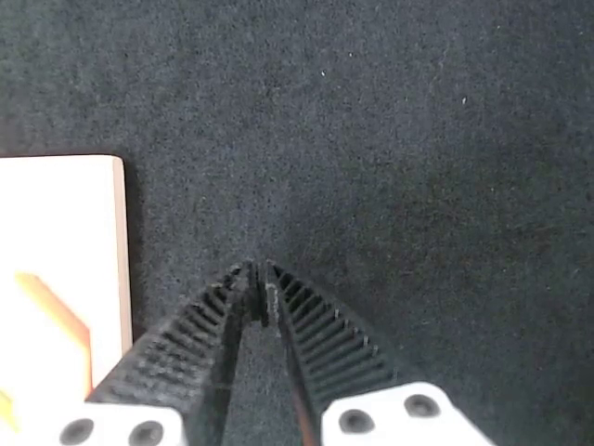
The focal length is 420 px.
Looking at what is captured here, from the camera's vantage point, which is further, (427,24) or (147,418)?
(427,24)

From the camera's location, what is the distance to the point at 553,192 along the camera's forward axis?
0.470ft

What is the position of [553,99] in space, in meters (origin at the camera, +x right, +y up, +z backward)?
(0.088, 0.039, -0.143)

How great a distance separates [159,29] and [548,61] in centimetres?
13.2

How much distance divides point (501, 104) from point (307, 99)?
0.065m

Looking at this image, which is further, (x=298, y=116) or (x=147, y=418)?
(x=298, y=116)

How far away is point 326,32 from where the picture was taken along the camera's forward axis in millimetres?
143

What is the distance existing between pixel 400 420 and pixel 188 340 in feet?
0.162

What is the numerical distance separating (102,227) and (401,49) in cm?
11.7

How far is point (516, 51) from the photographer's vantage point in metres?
0.142

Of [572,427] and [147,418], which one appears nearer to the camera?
[147,418]

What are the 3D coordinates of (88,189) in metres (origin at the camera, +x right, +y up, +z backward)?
(-0.068, 0.009, -0.142)

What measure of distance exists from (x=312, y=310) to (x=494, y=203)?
78 millimetres

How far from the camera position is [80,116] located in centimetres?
14.5

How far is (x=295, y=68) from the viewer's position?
144 millimetres

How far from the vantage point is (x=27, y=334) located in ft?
0.469

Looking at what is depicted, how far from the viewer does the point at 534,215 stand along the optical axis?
0.470 feet

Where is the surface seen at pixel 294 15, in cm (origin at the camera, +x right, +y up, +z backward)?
(0.1, 6.8, -14.3)

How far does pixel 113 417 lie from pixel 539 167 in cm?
14.4

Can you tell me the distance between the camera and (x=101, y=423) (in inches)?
2.95

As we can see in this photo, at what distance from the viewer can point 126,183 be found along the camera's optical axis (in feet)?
0.475
